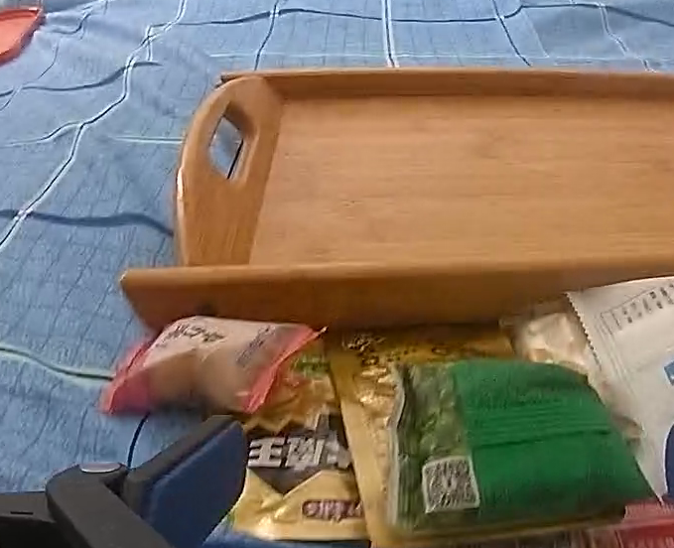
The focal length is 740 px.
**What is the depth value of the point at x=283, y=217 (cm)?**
33.5

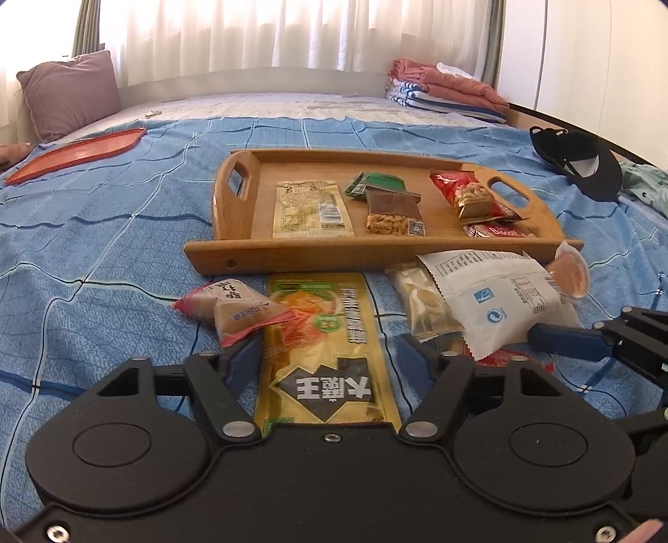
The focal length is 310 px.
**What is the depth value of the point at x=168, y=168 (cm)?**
37.5

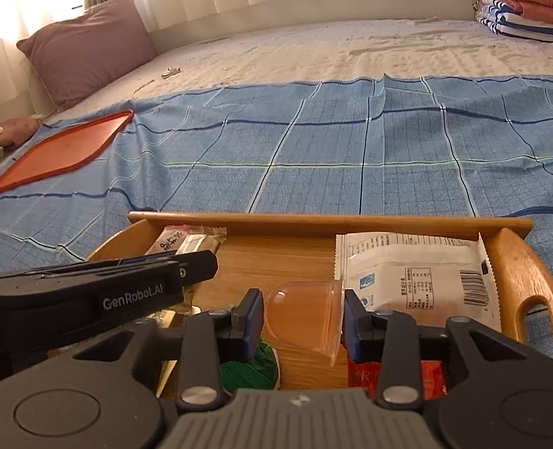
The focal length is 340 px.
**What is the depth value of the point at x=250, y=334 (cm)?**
9.6

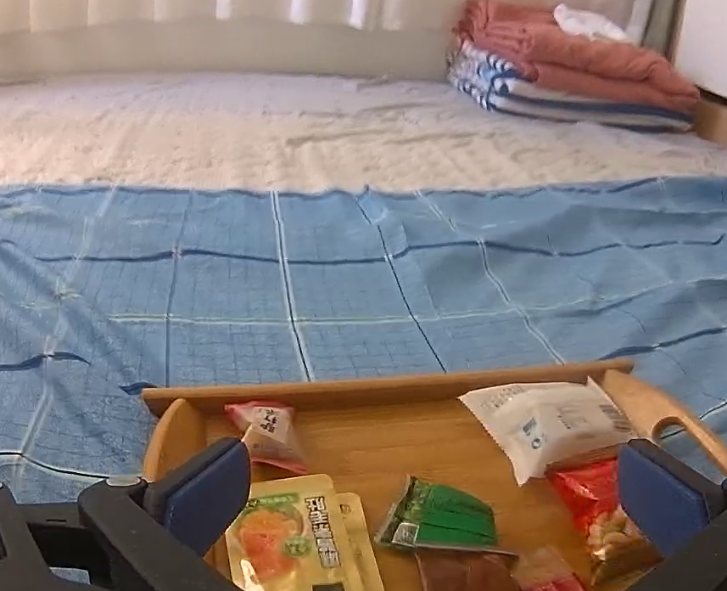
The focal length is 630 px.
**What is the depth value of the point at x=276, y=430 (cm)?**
37.6

